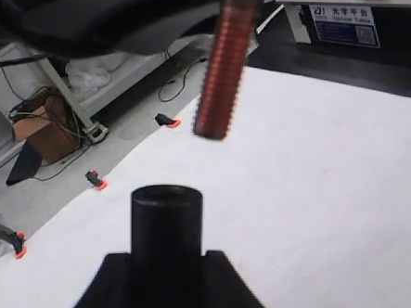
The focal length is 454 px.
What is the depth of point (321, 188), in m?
0.51
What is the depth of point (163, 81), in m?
2.70
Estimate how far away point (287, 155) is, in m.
0.58
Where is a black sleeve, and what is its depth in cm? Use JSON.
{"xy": [166, 240], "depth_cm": 10.7}
